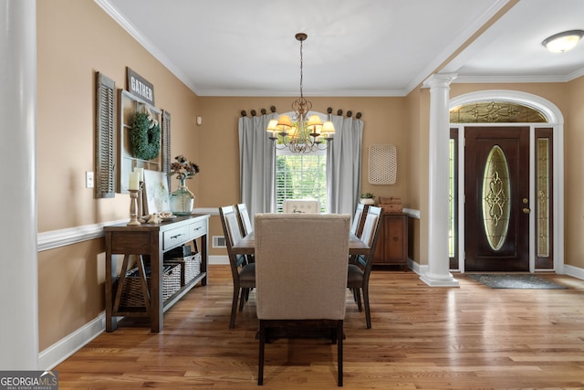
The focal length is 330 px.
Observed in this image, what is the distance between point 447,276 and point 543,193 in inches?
81.4

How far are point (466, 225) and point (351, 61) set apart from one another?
9.19ft

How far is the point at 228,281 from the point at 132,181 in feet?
6.46

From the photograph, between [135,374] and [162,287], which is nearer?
[135,374]

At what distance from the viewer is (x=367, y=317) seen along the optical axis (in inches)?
107

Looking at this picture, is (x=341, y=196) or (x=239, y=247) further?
(x=341, y=196)

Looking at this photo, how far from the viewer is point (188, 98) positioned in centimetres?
469

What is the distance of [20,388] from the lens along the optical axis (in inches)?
58.9

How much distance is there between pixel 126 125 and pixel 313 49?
6.87 ft

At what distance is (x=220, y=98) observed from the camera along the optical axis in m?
5.14

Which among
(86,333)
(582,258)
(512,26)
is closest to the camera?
(86,333)

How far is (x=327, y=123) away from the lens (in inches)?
132

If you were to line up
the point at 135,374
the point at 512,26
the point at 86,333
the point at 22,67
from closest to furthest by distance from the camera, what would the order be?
1. the point at 22,67
2. the point at 135,374
3. the point at 86,333
4. the point at 512,26

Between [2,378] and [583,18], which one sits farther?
[583,18]

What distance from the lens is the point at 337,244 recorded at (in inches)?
72.3

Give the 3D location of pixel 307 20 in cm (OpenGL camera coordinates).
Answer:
(15, 159, -300)

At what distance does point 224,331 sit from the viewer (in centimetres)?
269

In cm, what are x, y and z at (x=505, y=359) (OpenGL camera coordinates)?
(145, -112, -224)

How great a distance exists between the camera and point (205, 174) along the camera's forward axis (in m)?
5.16

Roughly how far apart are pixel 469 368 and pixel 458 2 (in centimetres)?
279

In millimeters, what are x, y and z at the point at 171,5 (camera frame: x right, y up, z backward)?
(-1012, 1588, -2744)

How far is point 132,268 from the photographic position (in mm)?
2977

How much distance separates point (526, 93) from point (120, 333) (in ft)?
18.4
